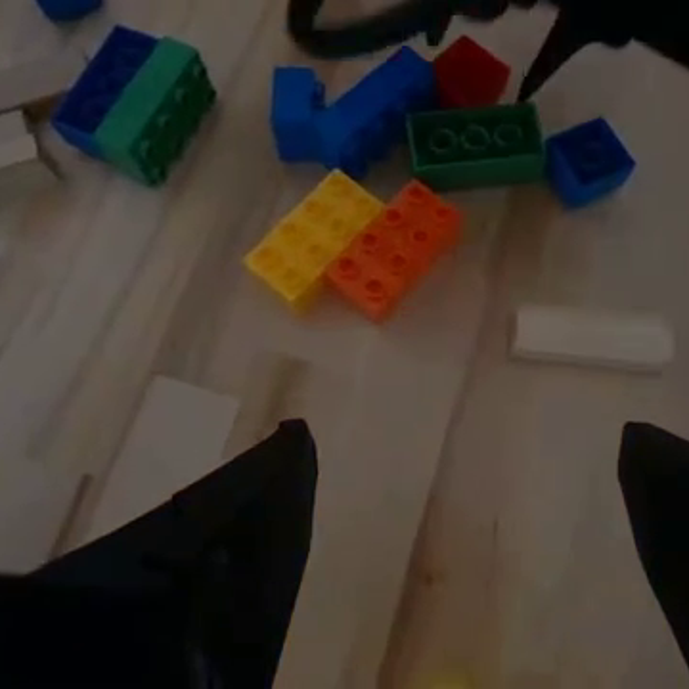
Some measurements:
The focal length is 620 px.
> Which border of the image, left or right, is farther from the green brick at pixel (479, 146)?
left
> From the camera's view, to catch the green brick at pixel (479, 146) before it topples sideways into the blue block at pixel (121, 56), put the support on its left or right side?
left
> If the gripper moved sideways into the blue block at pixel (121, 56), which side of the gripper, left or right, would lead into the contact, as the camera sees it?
left
